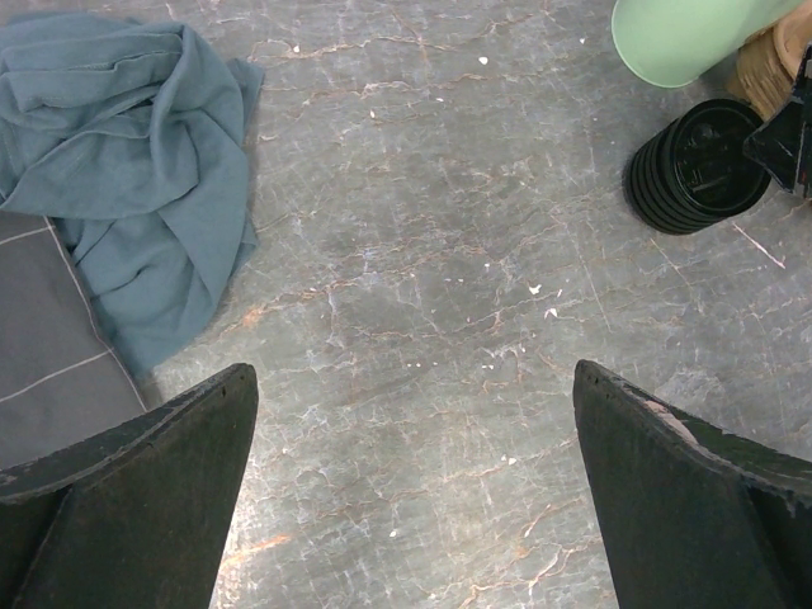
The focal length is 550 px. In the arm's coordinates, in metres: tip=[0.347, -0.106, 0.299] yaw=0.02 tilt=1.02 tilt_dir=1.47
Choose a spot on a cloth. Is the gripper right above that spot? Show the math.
Cloth: pixel (99, 104)
Spot straight below the gripper: (347, 375)
Error right in the picture ≈ -0.159 m
Error up in the picture ≈ 0.166 m
Picture right, in the arm's axes = (cos(yaw), sin(yaw)) = (cos(0.02), sin(0.02)) = (1.000, 0.020)
Picture up, in the arm's axes = (-sin(yaw), cos(yaw)) = (-0.020, 1.000)
Move = error right × picture right + error up × picture up = -0.159 × (1.000, 0.020) + 0.166 × (-0.020, 1.000) = (-0.162, 0.163) m
Target = tip + move = (0.347, -0.106) + (-0.162, 0.163) = (0.185, 0.057) m
Length of the move = √((-0.162)² + 0.163²) = 0.230 m
Lined up (within 0.02 m)? 0.230 ≥ 0.02, so no
